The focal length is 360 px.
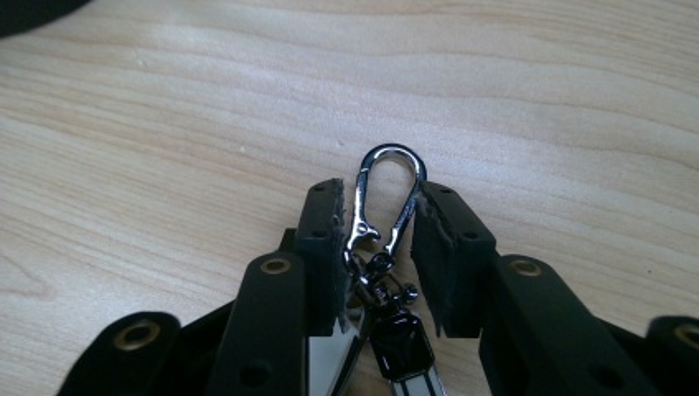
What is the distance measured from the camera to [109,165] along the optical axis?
11.9cm

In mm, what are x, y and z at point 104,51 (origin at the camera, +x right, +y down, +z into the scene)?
(-86, -51, 125)

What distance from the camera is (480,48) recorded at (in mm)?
129

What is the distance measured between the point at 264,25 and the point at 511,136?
0.096 metres

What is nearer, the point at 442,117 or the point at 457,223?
the point at 457,223

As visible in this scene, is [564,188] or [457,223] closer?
[457,223]

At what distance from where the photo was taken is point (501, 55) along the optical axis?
0.423 feet

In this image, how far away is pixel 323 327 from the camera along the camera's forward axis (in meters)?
0.077

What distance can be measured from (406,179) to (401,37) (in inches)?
2.06

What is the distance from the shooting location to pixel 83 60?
0.124 m

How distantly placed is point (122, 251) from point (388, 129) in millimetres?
96

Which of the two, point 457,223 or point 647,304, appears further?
point 647,304

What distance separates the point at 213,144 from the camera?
0.121 m

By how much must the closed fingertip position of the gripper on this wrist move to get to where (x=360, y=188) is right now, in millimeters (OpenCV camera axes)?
(-5, -9, 4)

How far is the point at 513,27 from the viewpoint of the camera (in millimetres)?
131

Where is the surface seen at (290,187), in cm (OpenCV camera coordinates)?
(-1.9, -0.3, 11.9)

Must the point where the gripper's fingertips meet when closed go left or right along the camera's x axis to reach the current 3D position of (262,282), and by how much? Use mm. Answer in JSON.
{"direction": "left", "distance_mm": 24}

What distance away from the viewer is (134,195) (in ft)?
0.386

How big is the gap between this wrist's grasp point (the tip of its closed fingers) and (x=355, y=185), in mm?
14

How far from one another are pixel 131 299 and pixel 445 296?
3.83 inches

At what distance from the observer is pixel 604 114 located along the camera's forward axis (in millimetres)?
126

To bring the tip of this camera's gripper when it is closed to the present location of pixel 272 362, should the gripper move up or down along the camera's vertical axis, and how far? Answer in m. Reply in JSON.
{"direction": "down", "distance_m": 0.016}

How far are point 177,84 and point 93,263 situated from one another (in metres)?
0.065

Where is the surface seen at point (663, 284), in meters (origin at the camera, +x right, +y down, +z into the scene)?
(0.104, 0.029, 0.117)

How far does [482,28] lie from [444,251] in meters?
0.095
